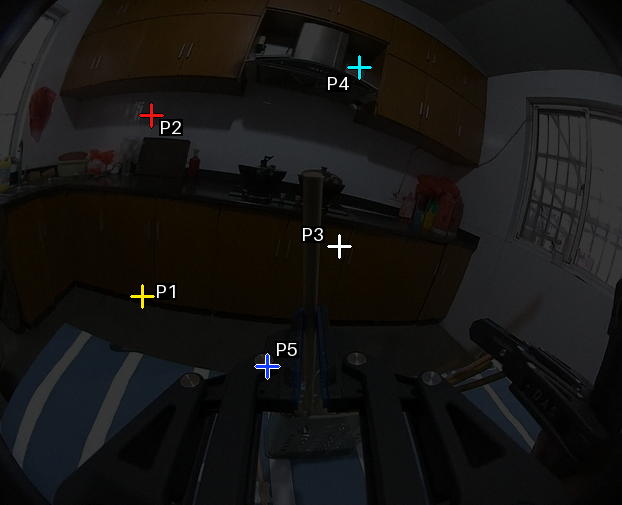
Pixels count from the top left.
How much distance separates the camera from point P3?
about 4.6 feet
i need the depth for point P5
about 0.2 feet
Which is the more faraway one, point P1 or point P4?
point P4
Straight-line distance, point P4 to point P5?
about 7.2 feet
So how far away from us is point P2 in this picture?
about 4.4 feet
